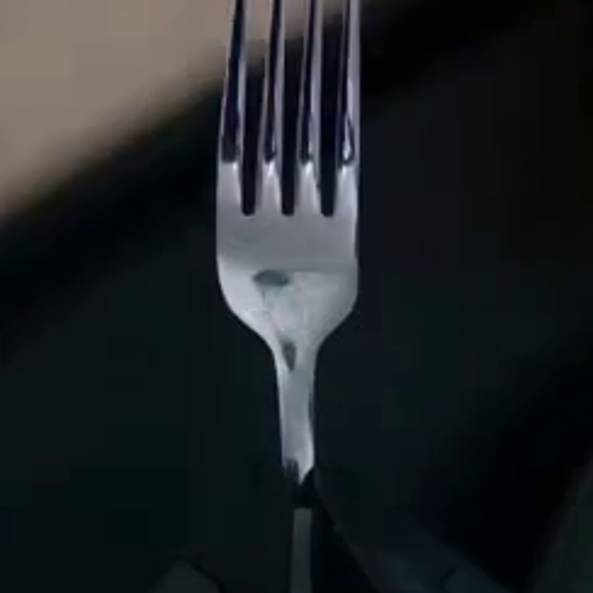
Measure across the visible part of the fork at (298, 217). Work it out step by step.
True size ≈ 2.2 cm
Opposite edges: (217, 217), (356, 217)
Apparent size = 356 - 217 = 139 px
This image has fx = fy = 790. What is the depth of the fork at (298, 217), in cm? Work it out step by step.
Distance = focal length × true size / apparent size = 790 × 2.2 / 139 = 12.5 cm
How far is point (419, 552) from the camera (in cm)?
7.6
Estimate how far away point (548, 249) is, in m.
0.203
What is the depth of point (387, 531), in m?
0.081
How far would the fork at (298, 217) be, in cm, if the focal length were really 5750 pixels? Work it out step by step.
Distance = focal length × true size / apparent size = 5750 × 2.2 / 139 = 91.0 cm
